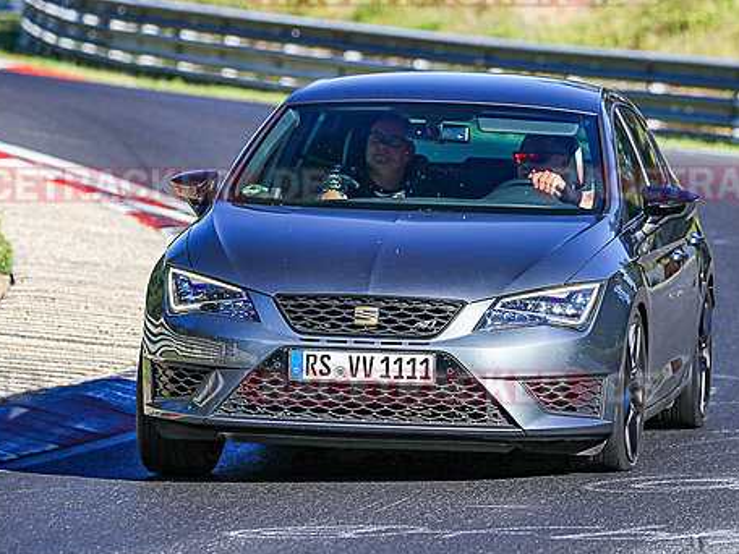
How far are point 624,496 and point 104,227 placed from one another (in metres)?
14.1

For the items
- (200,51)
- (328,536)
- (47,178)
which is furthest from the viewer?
(200,51)

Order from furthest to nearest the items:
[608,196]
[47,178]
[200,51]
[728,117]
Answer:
1. [200,51]
2. [728,117]
3. [47,178]
4. [608,196]

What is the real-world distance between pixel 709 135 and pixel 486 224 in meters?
33.0

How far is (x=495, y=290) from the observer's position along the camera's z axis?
1494cm

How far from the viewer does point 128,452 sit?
16988 mm

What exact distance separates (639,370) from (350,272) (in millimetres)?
1742

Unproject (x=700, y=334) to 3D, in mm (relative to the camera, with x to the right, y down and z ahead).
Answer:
(1603, 278, 19118)

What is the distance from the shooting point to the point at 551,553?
520 inches

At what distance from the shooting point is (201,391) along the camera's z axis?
1508cm

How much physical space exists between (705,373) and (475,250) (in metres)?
4.13

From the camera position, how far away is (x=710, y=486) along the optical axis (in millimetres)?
15716

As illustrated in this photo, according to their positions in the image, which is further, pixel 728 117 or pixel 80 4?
pixel 80 4

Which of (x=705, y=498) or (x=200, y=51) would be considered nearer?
(x=705, y=498)

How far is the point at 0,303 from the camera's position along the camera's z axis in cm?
2329

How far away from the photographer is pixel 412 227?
1582 cm

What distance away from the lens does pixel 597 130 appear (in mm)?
17726

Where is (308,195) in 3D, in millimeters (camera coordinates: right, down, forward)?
(-262, -353, 17052)

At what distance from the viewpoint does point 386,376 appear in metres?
14.7

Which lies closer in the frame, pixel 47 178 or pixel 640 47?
pixel 47 178

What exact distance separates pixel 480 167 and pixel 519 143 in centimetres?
46

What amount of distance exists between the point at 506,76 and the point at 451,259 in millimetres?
3998

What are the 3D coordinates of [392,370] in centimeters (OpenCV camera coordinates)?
(9, 35, 1466)
